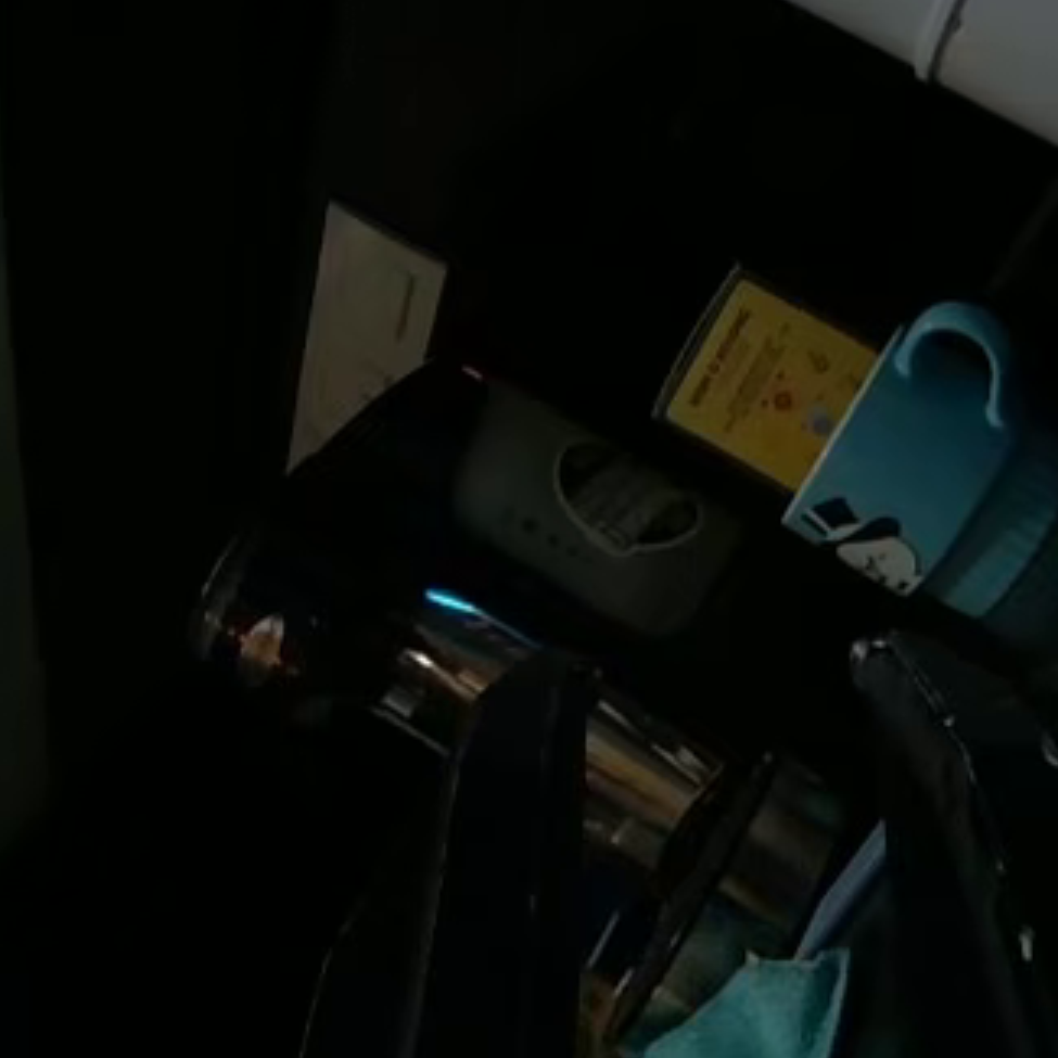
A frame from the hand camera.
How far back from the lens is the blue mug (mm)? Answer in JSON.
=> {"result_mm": 470}
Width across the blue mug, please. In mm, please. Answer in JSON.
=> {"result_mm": 83}
